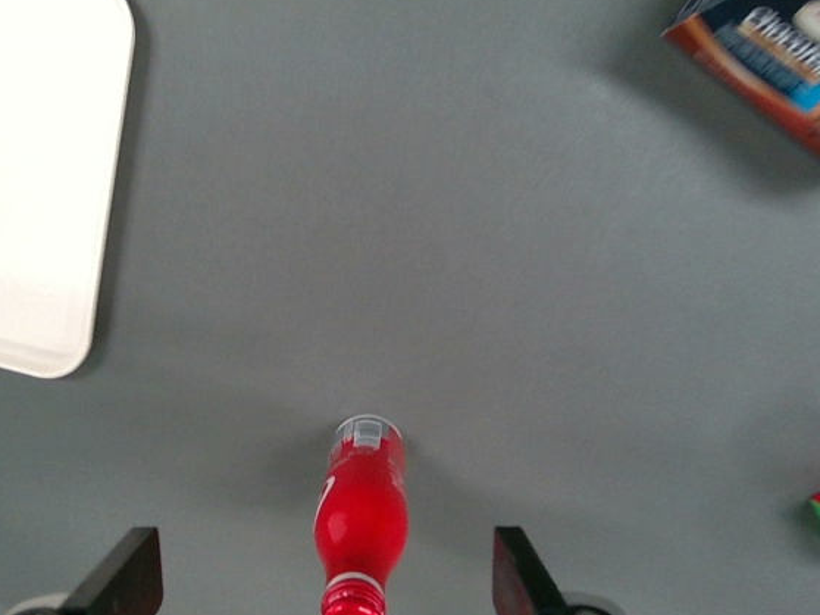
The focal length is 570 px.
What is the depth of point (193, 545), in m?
0.441
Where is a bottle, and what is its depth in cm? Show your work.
Position in the image: (360, 539)
Edges: (315, 535), (407, 535)
Span in pixels = 407 - 315 = 92 px
Physical span ≈ 4.9 cm
Depth = focal length · physical span / span in pixels = 570 · 4.9 / 92 = 30.4 cm
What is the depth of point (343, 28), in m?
0.350
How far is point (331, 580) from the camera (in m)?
0.255
